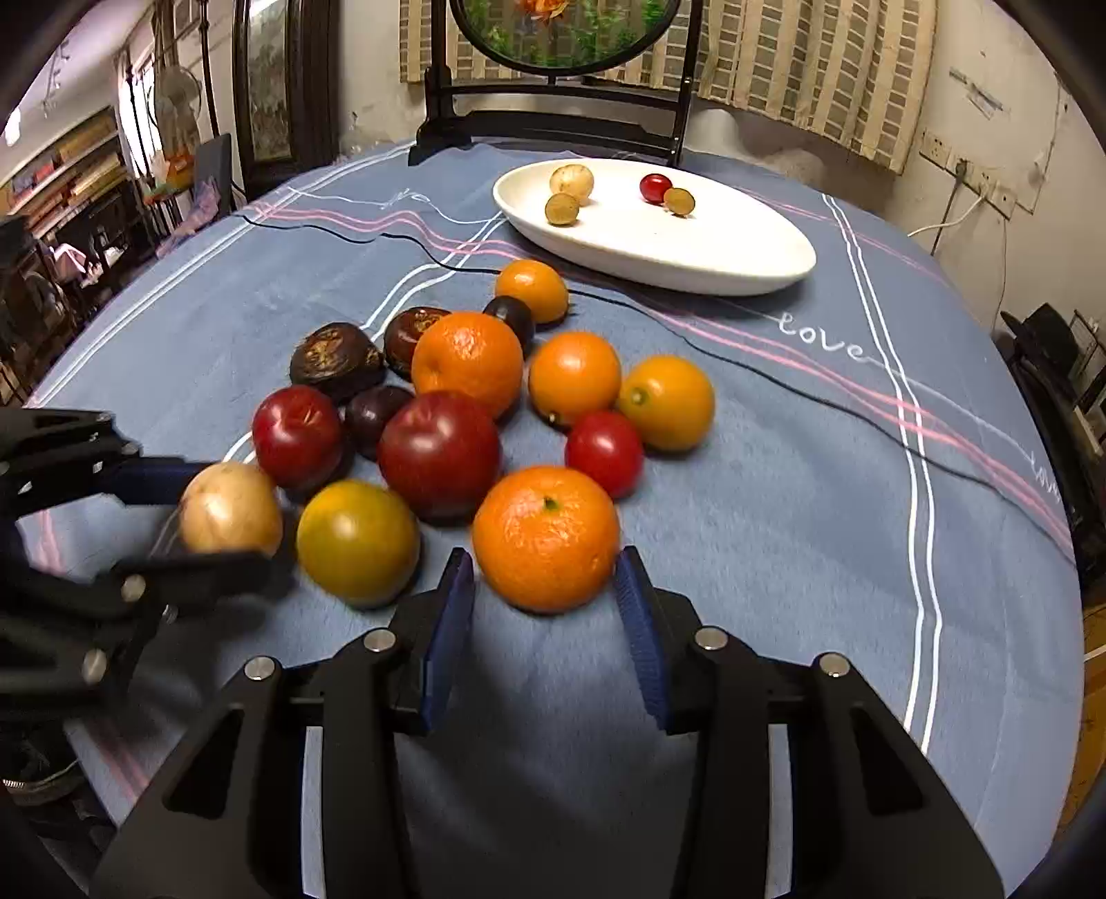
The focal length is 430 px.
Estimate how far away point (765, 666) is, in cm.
7.1
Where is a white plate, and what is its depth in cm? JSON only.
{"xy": [735, 247], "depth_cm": 29.3}
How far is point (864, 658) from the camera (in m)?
0.11
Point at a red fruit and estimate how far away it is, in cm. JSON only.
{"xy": [605, 445], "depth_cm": 14.3}
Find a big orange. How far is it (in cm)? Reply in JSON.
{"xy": [547, 525], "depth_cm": 11.2}
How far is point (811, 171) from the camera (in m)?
0.75
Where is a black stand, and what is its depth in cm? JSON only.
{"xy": [443, 129], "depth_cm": 47.6}
